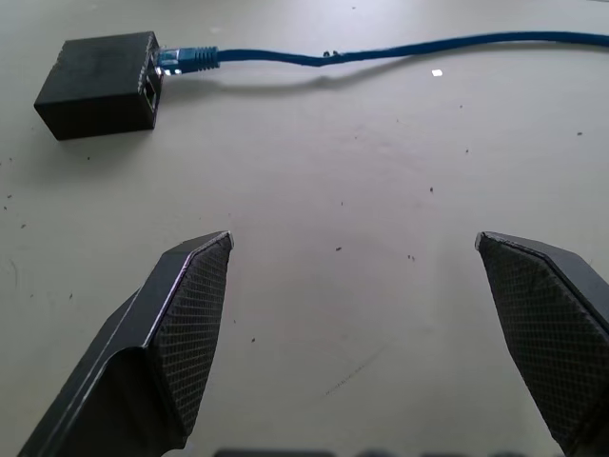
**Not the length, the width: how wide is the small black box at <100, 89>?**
5.0 cm

